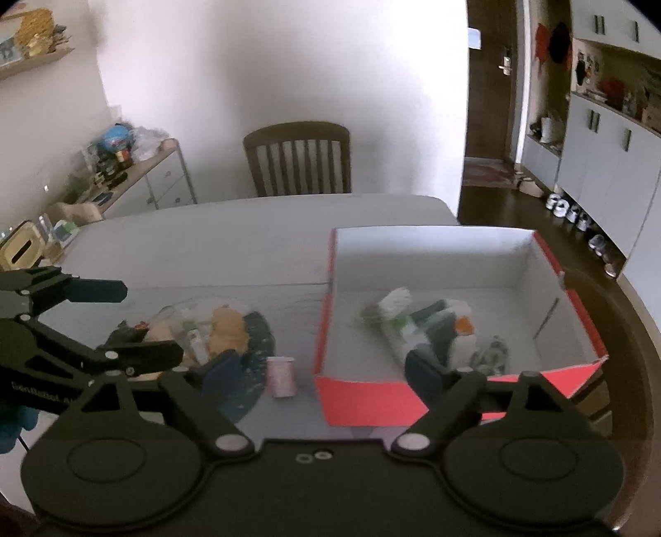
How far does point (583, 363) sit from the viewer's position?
0.21 m

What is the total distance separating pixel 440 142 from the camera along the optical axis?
3.772 ft

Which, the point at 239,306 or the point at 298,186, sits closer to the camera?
the point at 239,306

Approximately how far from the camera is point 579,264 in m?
1.46

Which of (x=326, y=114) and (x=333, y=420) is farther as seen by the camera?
(x=326, y=114)

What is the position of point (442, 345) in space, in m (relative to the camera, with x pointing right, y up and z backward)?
(0.132, -0.071, -0.323)

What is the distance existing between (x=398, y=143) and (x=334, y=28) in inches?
21.99

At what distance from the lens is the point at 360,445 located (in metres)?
0.06

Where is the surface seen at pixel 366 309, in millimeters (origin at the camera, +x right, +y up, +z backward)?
(55, -35, -410)

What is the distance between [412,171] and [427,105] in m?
0.31

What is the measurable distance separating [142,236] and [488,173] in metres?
2.71

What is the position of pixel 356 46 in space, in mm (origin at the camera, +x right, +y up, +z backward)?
(117, 892, -908)

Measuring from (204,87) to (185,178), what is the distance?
44.3cm

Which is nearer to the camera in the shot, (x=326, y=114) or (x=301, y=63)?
(x=301, y=63)

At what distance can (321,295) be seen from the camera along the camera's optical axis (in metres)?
0.45

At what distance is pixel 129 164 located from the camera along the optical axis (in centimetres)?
108.0

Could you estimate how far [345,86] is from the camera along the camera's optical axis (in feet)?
3.37

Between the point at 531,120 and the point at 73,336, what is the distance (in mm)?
3284

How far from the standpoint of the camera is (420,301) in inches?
16.15

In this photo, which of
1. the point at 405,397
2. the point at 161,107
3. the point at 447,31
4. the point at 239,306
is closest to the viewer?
the point at 405,397

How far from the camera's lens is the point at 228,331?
0.35 metres

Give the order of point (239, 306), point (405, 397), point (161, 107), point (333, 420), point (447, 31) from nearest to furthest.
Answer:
point (405, 397) < point (333, 420) < point (239, 306) < point (447, 31) < point (161, 107)

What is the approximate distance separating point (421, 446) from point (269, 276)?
445 millimetres
